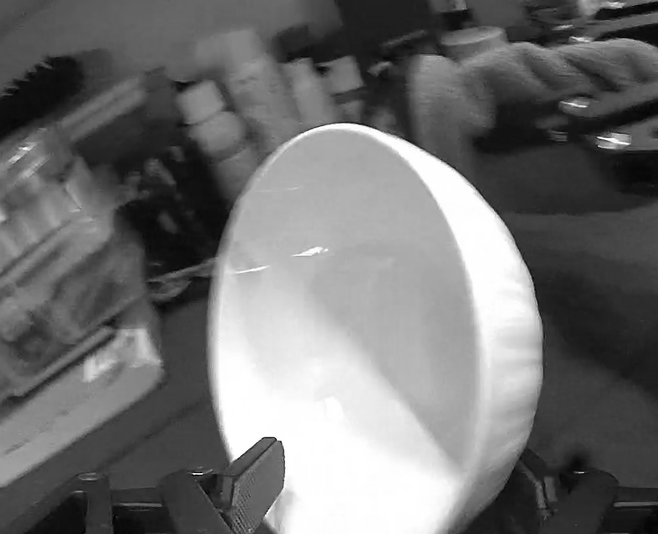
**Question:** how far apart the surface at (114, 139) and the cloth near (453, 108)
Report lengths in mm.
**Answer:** 260 millimeters

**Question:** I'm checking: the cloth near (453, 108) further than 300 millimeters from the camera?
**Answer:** No

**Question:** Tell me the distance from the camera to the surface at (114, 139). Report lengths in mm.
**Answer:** 327 millimeters

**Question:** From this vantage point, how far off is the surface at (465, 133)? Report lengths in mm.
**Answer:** 169 millimeters

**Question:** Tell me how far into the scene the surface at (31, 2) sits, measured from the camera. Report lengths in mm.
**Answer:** 271 millimeters

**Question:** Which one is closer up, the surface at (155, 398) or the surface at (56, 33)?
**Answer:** The surface at (155, 398)

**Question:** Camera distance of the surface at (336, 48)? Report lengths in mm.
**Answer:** 368 millimeters

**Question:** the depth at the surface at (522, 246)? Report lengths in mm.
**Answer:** 239 millimeters

